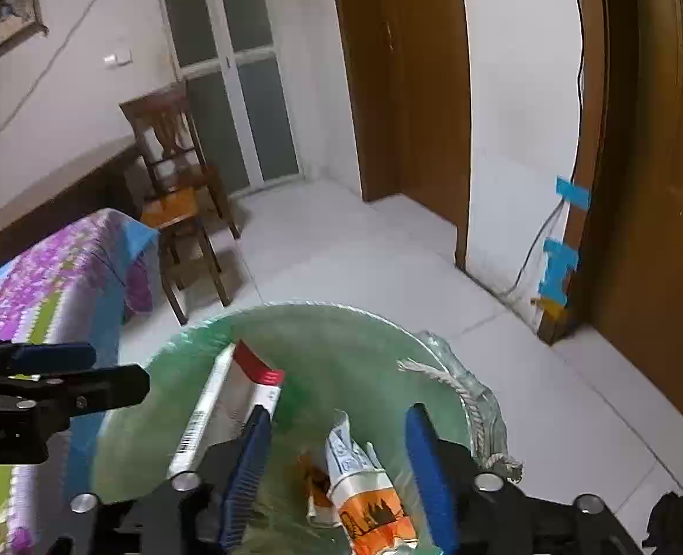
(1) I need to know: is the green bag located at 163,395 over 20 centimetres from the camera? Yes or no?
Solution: Yes
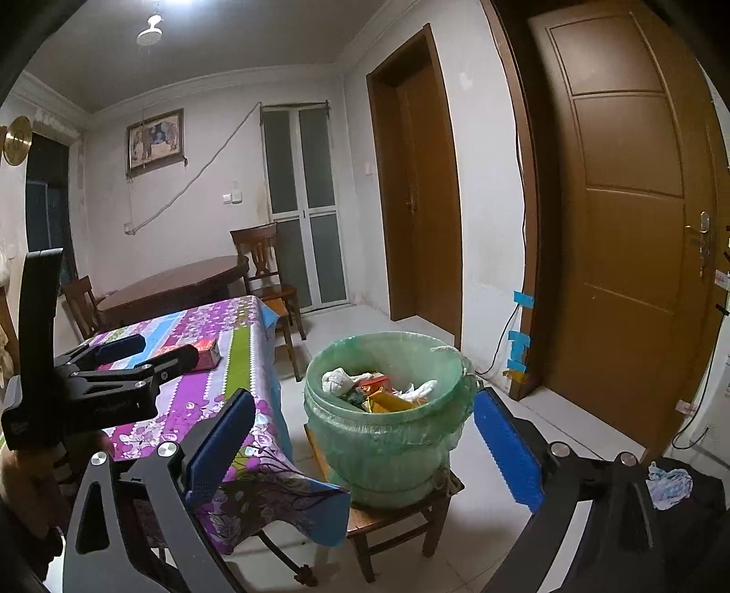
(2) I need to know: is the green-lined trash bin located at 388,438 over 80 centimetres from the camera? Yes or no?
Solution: No
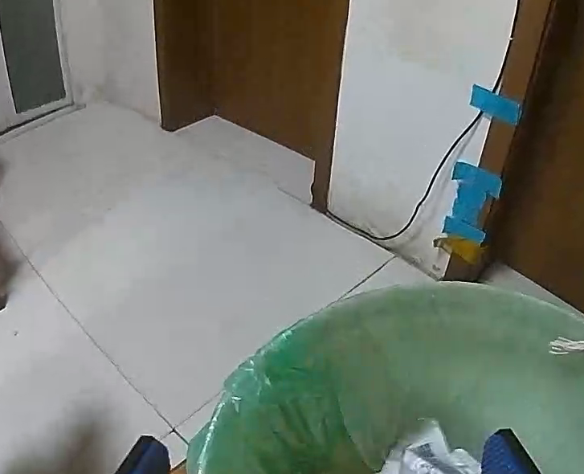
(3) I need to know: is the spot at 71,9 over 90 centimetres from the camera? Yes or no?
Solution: Yes
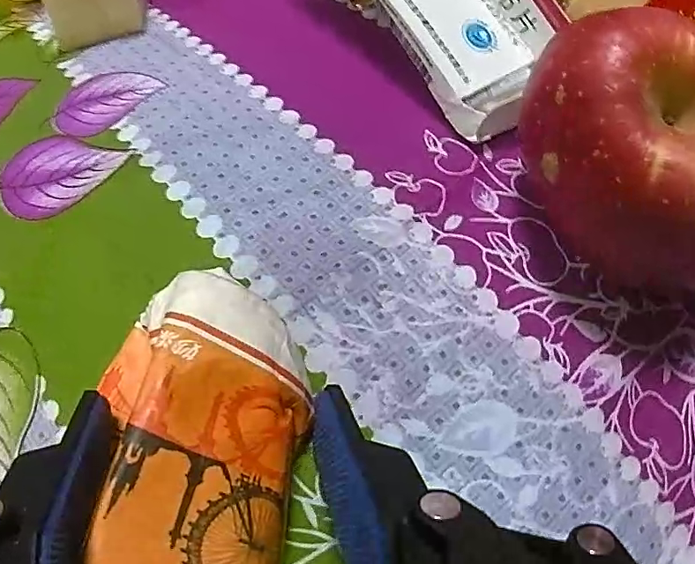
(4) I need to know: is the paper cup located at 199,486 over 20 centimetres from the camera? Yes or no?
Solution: No
